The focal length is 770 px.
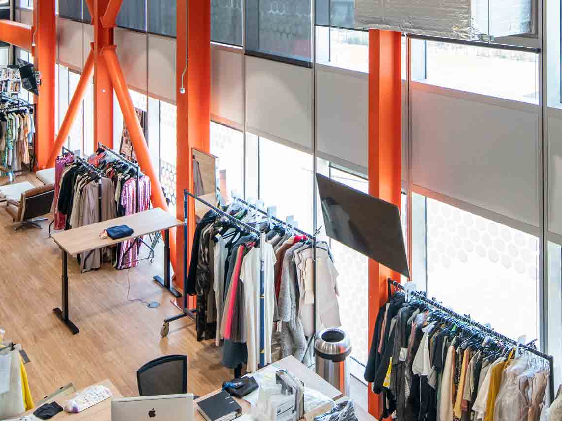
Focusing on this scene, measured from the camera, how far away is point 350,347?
628cm

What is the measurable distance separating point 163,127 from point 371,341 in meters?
5.69

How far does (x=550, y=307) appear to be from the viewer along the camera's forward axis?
16.8ft

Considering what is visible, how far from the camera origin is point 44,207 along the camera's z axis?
12.1 metres

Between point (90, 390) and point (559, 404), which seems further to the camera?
point (90, 390)

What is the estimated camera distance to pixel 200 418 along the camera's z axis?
520 centimetres

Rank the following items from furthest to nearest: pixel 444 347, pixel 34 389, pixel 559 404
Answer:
pixel 34 389
pixel 444 347
pixel 559 404

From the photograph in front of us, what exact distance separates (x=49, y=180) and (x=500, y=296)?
11.0 m

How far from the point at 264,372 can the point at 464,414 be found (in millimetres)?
1523

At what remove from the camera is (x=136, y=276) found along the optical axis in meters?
10.3

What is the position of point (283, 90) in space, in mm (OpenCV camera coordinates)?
(41, -1187, 7647)

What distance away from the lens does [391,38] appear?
603 cm

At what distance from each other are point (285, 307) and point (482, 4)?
3.29 m

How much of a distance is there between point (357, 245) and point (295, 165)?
196 cm

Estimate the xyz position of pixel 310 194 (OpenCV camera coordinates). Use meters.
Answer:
(0.30, -0.16, 7.56)

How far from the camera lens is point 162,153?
1092cm

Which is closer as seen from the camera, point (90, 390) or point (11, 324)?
point (90, 390)

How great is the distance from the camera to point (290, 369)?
591 centimetres

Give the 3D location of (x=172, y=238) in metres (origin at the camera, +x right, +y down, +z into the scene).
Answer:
(-1.39, 0.37, 10.00)

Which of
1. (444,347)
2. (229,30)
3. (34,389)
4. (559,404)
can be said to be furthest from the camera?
(229,30)

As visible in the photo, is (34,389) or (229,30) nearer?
(34,389)

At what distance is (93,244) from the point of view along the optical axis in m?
8.47

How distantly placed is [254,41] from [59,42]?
282 inches
